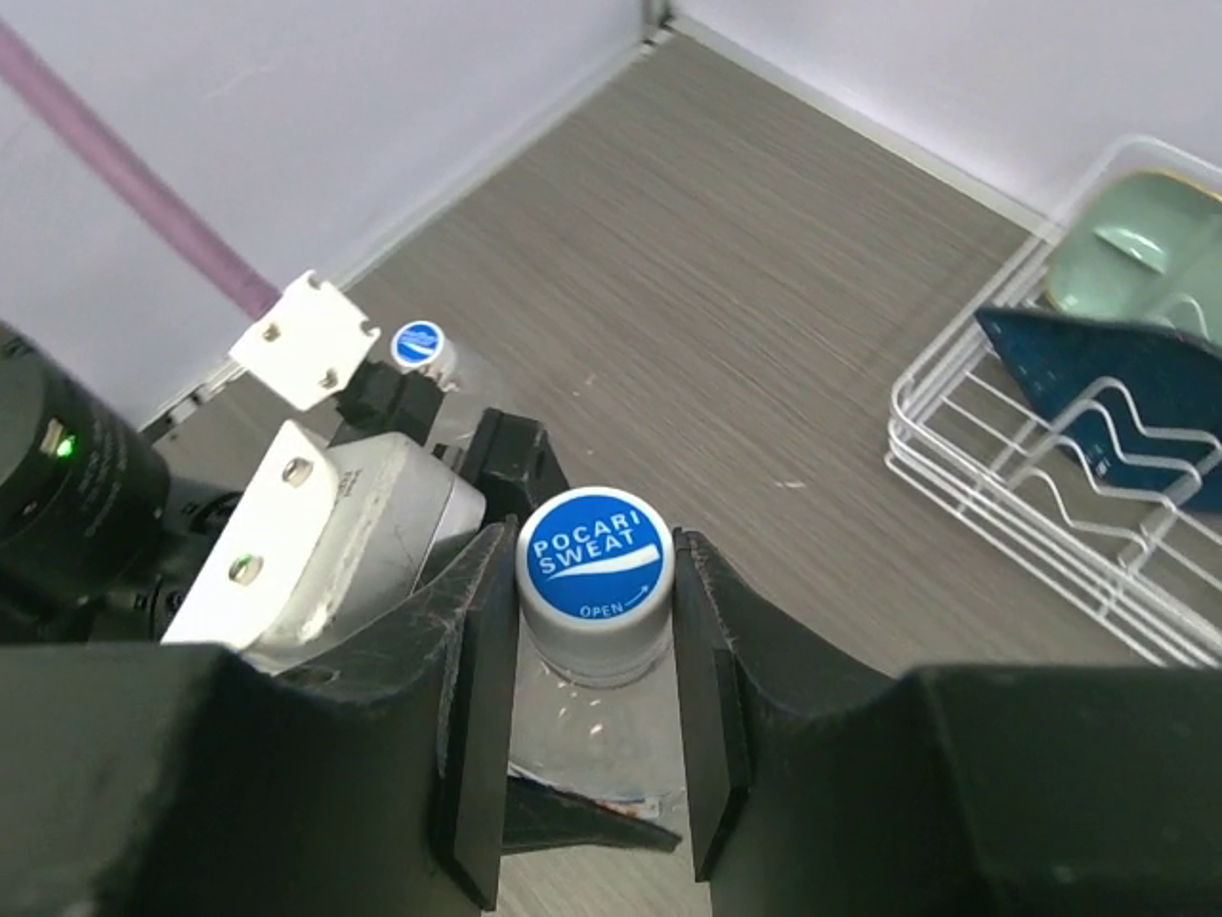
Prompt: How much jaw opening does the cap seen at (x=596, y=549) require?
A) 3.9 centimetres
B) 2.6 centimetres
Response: B) 2.6 centimetres

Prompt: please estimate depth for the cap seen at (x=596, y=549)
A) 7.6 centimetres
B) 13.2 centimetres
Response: B) 13.2 centimetres

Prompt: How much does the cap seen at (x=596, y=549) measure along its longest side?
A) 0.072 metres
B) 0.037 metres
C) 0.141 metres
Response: B) 0.037 metres

